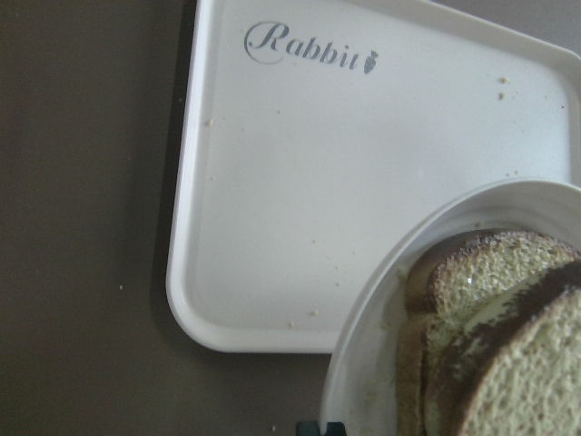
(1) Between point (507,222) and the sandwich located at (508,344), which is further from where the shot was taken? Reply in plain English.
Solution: The more distant is point (507,222).
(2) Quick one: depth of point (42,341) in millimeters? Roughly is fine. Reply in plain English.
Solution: Around 197 mm.
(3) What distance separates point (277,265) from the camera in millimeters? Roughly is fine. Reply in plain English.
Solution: Roughly 237 mm from the viewpoint.
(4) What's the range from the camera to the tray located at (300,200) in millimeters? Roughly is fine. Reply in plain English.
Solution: Roughly 246 mm.
